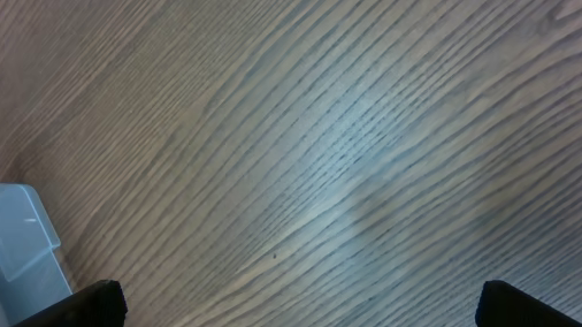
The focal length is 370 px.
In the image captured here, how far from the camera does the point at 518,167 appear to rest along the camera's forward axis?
0.22 m

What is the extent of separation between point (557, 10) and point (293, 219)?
21.0 cm

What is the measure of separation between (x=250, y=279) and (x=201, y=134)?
118 millimetres

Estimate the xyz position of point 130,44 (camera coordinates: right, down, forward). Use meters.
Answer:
(-0.136, -0.101, 0.317)

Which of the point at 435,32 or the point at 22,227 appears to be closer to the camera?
the point at 435,32

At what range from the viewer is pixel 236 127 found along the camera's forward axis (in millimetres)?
285

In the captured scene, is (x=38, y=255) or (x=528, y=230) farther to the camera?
(x=38, y=255)

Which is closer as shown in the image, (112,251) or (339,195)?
(339,195)

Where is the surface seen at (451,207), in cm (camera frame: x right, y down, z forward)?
(10.3, 2.8, 23.6)

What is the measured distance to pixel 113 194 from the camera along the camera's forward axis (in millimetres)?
324

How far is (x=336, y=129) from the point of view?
0.852ft

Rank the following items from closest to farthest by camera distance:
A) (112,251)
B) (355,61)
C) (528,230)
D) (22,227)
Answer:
(528,230) → (355,61) → (112,251) → (22,227)

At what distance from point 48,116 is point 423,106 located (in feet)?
1.08

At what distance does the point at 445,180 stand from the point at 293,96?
0.12 metres

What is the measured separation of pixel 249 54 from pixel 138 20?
0.11 meters

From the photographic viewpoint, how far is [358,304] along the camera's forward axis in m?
0.26

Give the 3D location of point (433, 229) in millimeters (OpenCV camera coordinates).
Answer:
(92, 43, 239)

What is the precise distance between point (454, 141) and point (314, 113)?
9.5cm

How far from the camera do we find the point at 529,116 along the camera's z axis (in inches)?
8.72

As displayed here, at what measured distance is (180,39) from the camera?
0.30m

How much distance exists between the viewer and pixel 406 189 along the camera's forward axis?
9.64 inches

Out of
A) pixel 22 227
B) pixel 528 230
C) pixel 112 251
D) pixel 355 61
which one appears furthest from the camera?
pixel 22 227

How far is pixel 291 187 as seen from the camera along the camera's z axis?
271 millimetres
